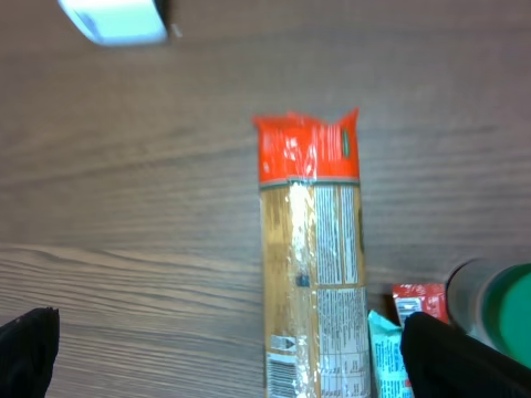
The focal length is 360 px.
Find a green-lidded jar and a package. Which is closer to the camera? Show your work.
Green-lidded jar: pixel (517, 303), depth ≈ 20.4 cm
Package: pixel (318, 368), depth ≈ 26.5 cm
Compare the depths: 20.4 < 26.5
Answer: green-lidded jar
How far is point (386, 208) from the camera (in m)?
0.302
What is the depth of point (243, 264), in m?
0.321
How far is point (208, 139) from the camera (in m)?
0.341
